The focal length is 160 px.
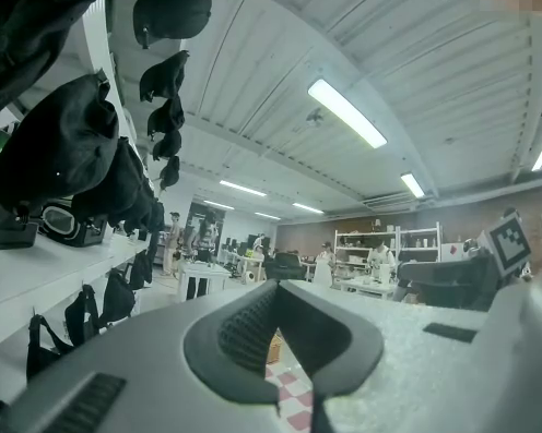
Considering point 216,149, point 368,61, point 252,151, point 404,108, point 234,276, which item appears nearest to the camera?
point 368,61

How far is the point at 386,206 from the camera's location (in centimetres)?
389.6

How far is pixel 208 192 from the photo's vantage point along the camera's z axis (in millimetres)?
4244

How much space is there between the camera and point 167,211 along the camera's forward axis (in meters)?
3.803

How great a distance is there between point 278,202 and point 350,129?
9.705ft

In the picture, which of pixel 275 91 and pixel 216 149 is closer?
pixel 275 91

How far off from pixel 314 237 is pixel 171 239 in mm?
4006

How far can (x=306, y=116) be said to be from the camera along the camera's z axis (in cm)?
190.8

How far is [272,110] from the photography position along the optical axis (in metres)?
1.906

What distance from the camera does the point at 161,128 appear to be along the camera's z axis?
593 millimetres

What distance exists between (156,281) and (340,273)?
4.639 metres

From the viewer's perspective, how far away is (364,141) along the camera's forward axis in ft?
7.062

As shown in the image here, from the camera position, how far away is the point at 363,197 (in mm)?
4217

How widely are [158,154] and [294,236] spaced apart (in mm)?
4681

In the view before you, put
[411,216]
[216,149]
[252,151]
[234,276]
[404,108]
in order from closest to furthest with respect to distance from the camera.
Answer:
[404,108]
[252,151]
[216,149]
[411,216]
[234,276]

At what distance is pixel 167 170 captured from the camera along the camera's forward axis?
1.185 m

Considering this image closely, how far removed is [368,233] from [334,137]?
308.9 centimetres

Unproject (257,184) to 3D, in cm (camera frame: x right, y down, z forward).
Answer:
(-38.0, -87.8, 448.6)

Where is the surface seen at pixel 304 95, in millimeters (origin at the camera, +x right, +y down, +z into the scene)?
(385, -1393, 1586)

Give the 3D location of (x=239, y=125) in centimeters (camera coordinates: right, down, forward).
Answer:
(-48.7, -139.3, 229.2)

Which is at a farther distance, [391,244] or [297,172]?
[391,244]

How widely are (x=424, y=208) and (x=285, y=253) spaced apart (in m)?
3.859

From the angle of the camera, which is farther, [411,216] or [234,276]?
[234,276]
